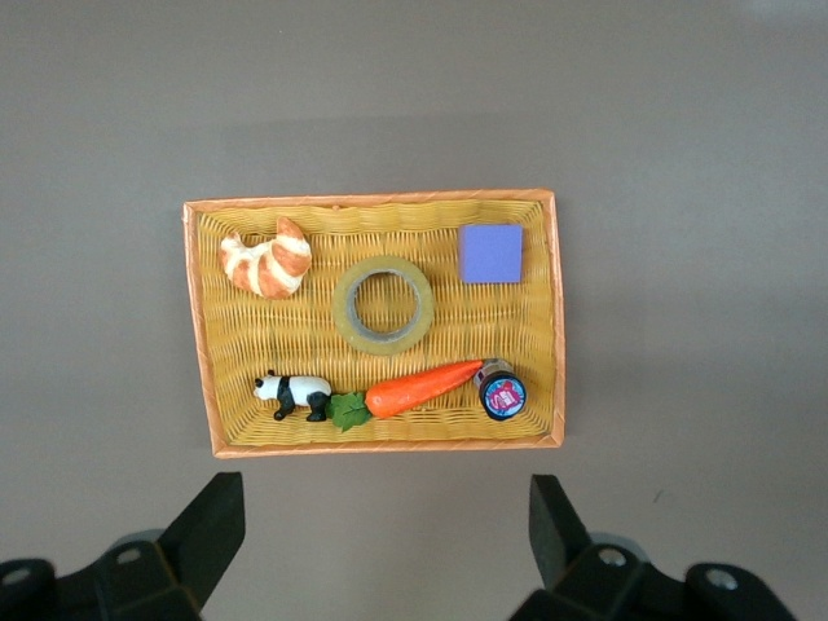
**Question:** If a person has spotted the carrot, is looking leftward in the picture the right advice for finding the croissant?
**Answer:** yes

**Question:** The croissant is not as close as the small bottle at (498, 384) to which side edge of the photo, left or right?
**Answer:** right

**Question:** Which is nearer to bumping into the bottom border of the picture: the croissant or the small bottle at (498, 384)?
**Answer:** the small bottle

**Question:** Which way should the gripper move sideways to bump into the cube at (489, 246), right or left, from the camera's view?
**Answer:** right

